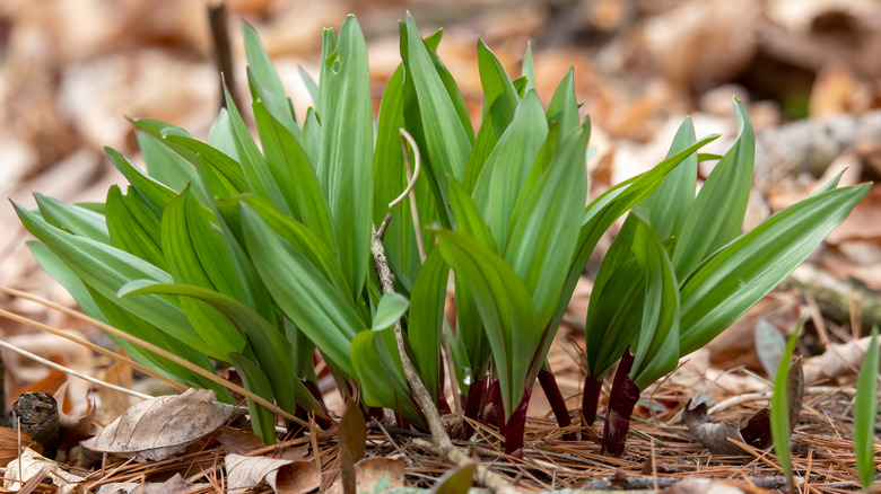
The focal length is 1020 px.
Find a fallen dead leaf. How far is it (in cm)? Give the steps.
Location: (162, 426)
Endpoints: (84, 447), (235, 407)
Apparent size = √((235 - 84)² + (447 - 407)²) = 156 px
Real size ≈ 8.8 cm
Distance from the camera = focal length × real size / apparent size = 1020 × 8.8 / 156 = 57.5 cm
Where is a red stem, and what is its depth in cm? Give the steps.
Location: (620, 408)
Endpoints: (612, 455), (629, 350)
Apparent size = √((629 - 612)² + (455 - 350)²) = 106 px
Real size ≈ 5.9 cm
Distance from the camera = focal length × real size / apparent size = 1020 × 5.9 / 106 = 56.8 cm
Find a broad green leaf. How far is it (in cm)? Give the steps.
Location: (348, 149)
Endpoints: (343, 23), (352, 298)
Apparent size = √((352 - 343)² + (298 - 23)²) = 275 px
Real size ≈ 14.9 cm
Distance from the camera = focal length × real size / apparent size = 1020 × 14.9 / 275 = 55.3 cm
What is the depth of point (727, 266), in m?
0.539
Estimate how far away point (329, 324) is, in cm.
52.4
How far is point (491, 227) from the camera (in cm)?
52.0
